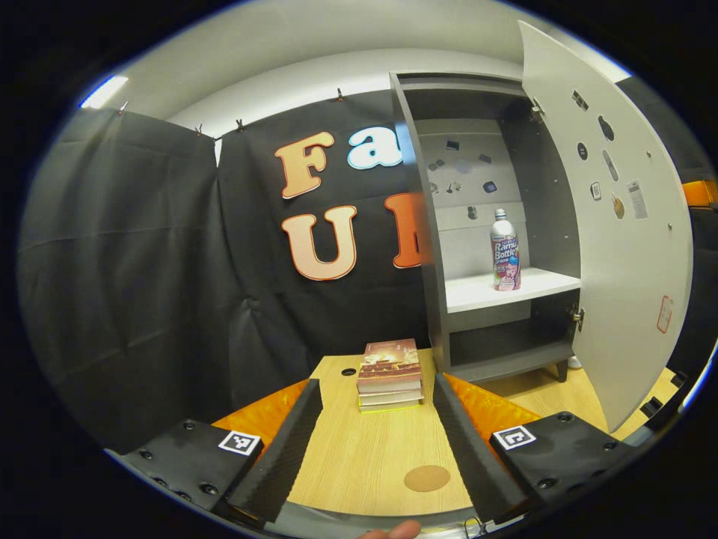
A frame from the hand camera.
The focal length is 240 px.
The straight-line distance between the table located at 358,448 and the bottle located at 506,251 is 24.3 inches.
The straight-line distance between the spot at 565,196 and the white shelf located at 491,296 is 13.8 inches.
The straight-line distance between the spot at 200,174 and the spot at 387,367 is 46.9 inches.
